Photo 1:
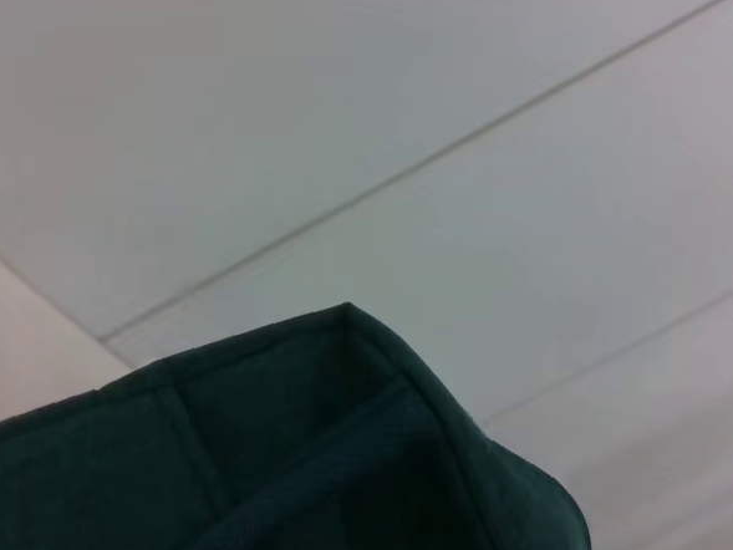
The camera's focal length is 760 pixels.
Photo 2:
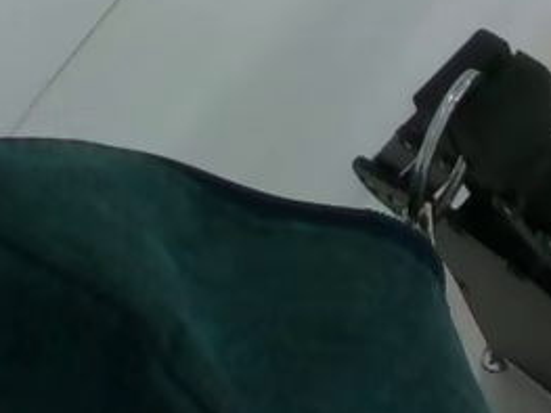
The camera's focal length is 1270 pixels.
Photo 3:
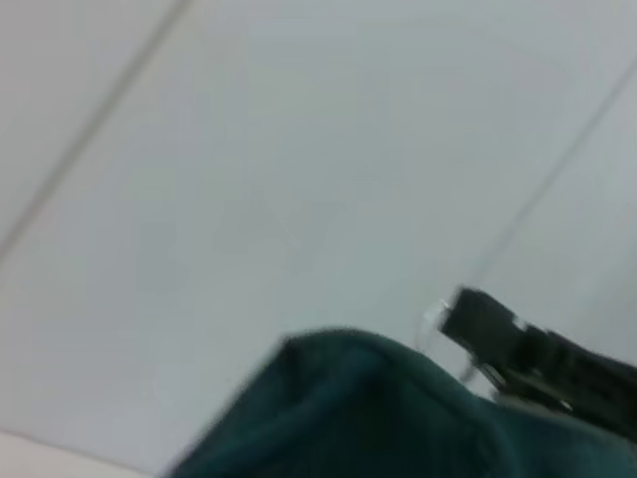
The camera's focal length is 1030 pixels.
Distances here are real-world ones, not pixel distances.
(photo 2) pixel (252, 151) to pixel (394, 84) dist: 20.7 centimetres
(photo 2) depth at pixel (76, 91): 72.7 centimetres
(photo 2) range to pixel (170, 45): 77.6 centimetres
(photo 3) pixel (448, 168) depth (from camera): 68.1 centimetres
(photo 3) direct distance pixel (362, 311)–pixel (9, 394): 24.5 centimetres
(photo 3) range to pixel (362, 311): 69.9 centimetres
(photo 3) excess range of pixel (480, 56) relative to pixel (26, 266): 13.0 centimetres
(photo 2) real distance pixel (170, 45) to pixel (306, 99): 23.7 centimetres
